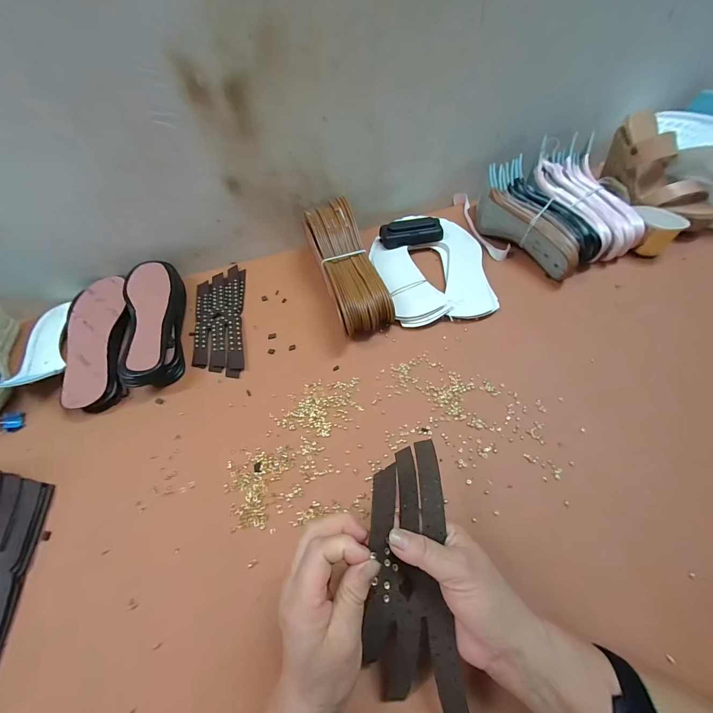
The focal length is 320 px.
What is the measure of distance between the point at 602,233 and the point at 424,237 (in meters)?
0.266

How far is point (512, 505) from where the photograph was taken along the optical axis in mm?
328

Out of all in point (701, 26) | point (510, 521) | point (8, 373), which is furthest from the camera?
point (701, 26)

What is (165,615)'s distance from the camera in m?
0.293

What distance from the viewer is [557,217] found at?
495 mm

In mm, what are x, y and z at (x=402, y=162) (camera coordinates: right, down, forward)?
(80, -336, 549)

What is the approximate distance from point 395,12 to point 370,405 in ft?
1.644

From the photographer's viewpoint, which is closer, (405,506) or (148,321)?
(405,506)

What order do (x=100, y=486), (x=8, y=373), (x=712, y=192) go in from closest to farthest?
(x=100, y=486), (x=8, y=373), (x=712, y=192)

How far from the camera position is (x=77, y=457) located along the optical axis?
0.390m

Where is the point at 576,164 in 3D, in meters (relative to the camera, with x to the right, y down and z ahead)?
(0.378, -0.329, 0.543)

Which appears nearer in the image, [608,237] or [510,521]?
[510,521]

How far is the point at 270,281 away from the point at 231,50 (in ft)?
0.950

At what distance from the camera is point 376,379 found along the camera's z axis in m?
0.425

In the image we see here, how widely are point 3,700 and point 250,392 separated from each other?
33.3cm

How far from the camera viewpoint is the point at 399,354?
0.446 meters

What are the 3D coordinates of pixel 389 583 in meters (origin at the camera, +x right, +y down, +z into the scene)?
(0.025, 0.171, 0.239)

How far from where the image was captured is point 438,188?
61.0cm

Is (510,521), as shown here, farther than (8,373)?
No

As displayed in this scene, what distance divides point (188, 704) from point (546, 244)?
66.3cm

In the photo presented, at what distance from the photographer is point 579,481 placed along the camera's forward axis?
0.337m

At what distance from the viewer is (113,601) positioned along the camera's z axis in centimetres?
30.1

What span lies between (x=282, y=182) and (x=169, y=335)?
0.960ft
